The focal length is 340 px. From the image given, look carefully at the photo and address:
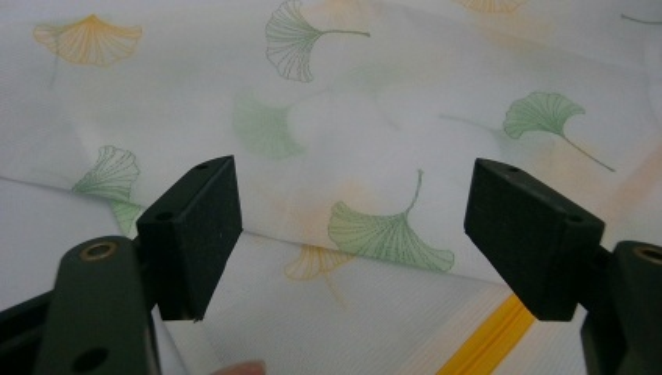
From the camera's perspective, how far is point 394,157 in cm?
17.5

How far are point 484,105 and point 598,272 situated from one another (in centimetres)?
14.9

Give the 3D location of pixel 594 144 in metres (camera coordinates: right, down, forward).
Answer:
(0.143, -0.024, 0.183)

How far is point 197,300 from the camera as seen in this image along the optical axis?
0.075 m

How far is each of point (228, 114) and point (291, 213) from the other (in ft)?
0.247

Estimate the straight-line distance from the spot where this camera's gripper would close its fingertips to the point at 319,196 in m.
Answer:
0.055

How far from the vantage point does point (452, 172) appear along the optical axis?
17.0cm

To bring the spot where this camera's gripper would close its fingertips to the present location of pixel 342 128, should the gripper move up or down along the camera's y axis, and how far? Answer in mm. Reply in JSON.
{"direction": "up", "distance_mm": 28}

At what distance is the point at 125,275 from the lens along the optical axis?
0.062 meters

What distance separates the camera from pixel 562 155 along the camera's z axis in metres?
0.178

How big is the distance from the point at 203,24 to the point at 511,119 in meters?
0.217

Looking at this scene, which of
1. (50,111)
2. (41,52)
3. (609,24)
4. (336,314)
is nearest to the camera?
(336,314)

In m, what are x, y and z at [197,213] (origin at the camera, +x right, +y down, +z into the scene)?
(-0.030, 0.006, 0.077)

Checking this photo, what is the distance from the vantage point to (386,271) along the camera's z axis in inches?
5.51

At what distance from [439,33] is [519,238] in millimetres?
204

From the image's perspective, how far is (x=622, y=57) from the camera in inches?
9.03

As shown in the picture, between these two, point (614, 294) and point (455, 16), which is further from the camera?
point (455, 16)

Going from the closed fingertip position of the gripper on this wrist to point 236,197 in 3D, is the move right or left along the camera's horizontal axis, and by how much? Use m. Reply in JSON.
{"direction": "left", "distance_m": 0.033}

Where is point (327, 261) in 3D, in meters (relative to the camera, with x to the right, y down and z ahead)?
(-0.002, 0.031, 0.142)

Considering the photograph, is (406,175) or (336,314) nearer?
(336,314)

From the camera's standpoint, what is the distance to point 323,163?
0.566 ft

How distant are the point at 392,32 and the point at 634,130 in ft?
0.523

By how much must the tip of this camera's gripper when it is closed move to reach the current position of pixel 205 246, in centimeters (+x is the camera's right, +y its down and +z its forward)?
(-3.4, 1.8, -2.8)

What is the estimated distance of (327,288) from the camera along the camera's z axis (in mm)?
136

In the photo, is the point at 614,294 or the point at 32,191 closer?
the point at 614,294

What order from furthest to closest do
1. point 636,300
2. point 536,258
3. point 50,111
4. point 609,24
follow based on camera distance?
point 609,24
point 50,111
point 536,258
point 636,300
